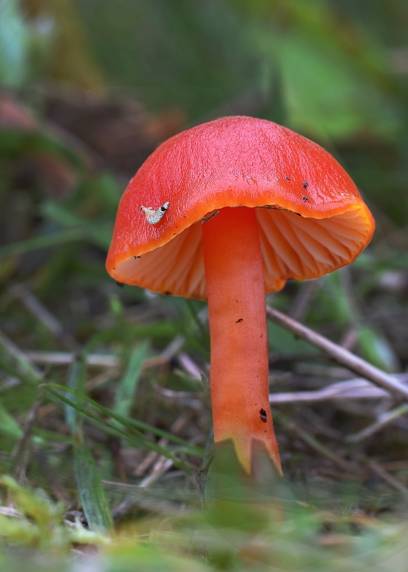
Query: Please tell me how long the mushroom stem at (239,333) is.
(A) 4.9 cm
(B) 8.2 cm
Result: (A) 4.9 cm
Query: Work out how far the mushroom at (238,245) is from the camera's viewpoint.
(A) 15.7 cm
(B) 7.4 cm
(C) 10.8 cm
(D) 5.1 cm
Result: (A) 15.7 cm
Query: Determine the physical width of the grass blade at (91,487).
Result: 0.4 cm
Query: Teleop here, how wide is the mushroom stem at (239,333) so I can set the jaws?
Result: 1.0 cm
Query: Looking at the picture, what's the actual width of the mushroom at (238,245)?
(A) 2.6 cm
(B) 7.9 cm
(C) 4.5 cm
(D) 1.5 cm
Result: (C) 4.5 cm
Query: What's the depth of the mushroom stem at (239,333) in this frame?
(A) 63.3 cm
(B) 31.1 cm
(C) 15.3 cm
(D) 128.6 cm
Result: (C) 15.3 cm
Query: Please estimate the real-world length of the mushroom at (238,245), taking its longest visible dimension.
(A) 2.2 cm
(B) 3.7 cm
(C) 6.3 cm
Result: (C) 6.3 cm
